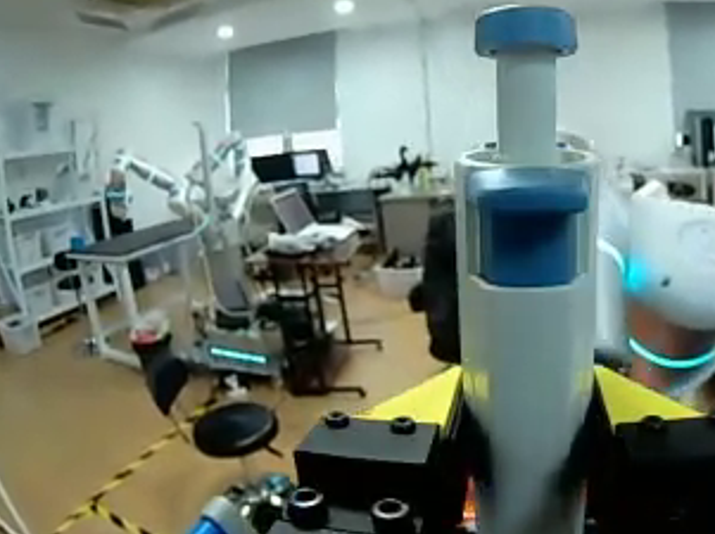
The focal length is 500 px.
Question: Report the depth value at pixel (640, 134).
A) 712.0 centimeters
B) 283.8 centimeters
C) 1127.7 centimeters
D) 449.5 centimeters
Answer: D)

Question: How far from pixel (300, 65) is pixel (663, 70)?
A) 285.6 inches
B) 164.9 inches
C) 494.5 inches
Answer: B)

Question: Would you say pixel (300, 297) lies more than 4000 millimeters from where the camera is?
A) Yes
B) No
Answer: B)

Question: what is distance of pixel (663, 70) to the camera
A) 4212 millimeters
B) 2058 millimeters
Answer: A)

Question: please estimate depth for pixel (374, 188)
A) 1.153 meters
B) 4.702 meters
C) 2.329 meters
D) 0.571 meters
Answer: B)

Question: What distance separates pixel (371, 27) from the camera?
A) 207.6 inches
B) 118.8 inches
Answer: A)

